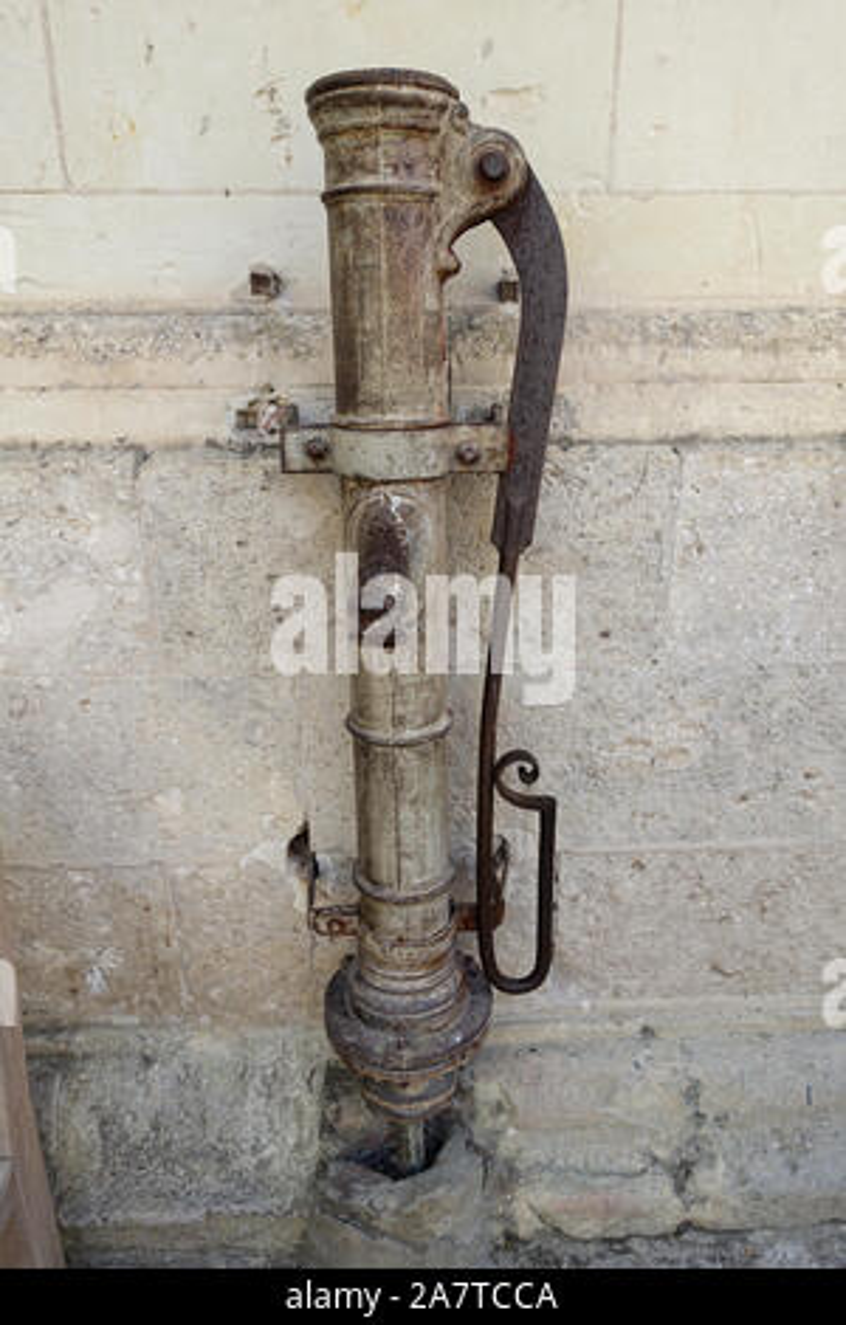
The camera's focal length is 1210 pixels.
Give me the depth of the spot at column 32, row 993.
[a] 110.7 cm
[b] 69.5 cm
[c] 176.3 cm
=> c
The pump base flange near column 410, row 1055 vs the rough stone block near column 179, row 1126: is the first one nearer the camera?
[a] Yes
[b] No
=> a
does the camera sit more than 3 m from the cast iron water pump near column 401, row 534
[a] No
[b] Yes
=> a
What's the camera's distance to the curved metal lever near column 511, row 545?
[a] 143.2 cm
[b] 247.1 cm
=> a
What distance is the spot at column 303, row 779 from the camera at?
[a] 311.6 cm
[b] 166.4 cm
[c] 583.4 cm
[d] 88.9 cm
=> b
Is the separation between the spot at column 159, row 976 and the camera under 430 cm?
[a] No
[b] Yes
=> b
